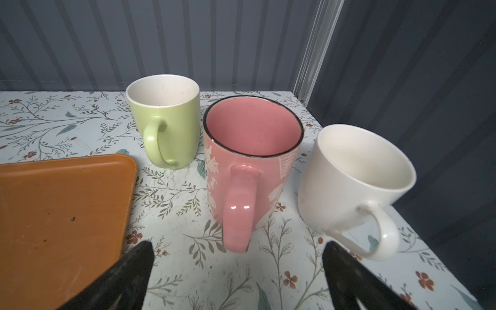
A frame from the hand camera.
I need the offset from my fingertips to the pink mug seen at (249,160) along my own left/right, up/down and forward/back axes. Roughly is fine. Reply in plain English.
1 cm right, 3 cm up and 4 cm forward in the gripper frame.
